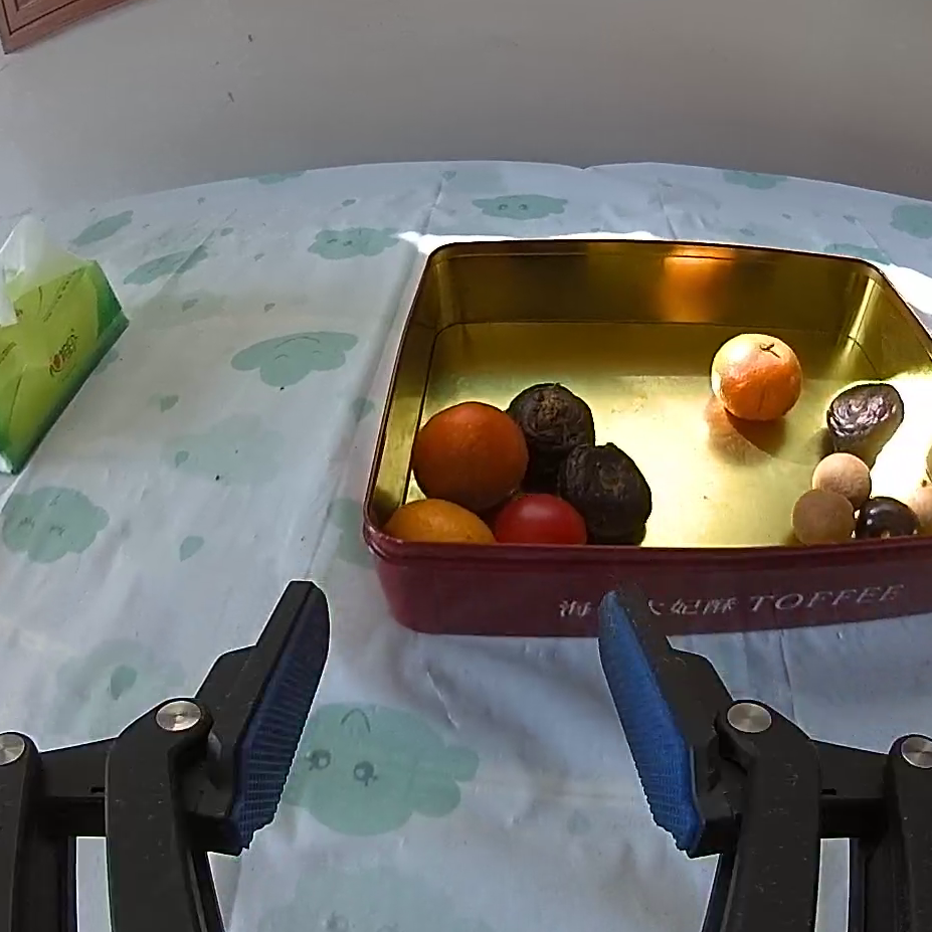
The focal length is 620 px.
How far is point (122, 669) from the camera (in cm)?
19.4
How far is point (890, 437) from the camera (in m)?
0.220
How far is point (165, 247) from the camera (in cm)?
44.2
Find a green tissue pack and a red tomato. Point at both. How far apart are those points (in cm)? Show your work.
Green tissue pack: at (21, 367), depth: about 27.2 cm
Red tomato: at (539, 520), depth: about 20.1 cm
Difference in the image plane: about 27.0 cm
Depth difference = 27.2 - 20.1 = 7.1 cm
Total distance = sqrt(difference in the image plane^2 + depth difference^2) = sqrt(27.0^2 + 7.1^2) = 27.9 cm
